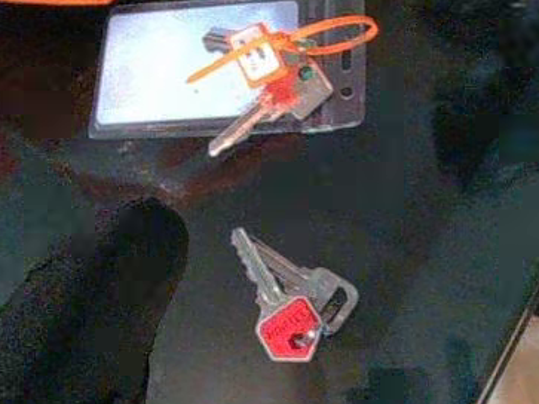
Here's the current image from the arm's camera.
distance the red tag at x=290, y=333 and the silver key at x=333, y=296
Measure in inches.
0.8in
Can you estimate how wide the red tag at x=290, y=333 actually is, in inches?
0.9in
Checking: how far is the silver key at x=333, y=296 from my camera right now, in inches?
8.4in
